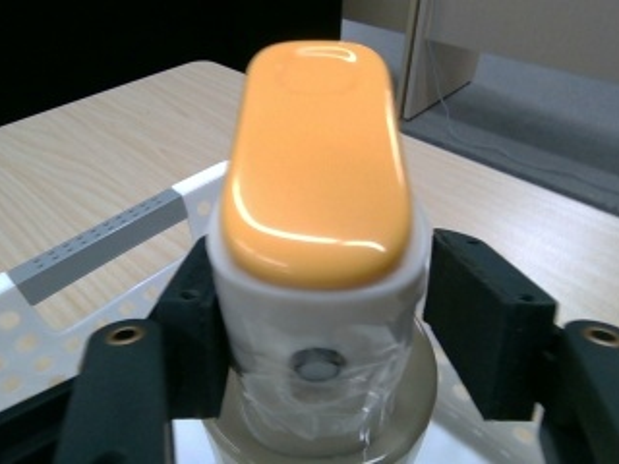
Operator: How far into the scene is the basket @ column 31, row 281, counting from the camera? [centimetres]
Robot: 17cm
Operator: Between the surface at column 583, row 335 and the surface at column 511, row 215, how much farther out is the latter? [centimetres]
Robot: 25cm
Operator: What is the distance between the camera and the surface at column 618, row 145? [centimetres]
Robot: 165cm
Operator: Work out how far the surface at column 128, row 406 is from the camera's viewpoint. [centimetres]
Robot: 5cm
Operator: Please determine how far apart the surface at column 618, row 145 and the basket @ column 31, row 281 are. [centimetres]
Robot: 201cm
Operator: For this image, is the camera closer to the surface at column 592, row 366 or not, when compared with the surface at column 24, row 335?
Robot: Yes
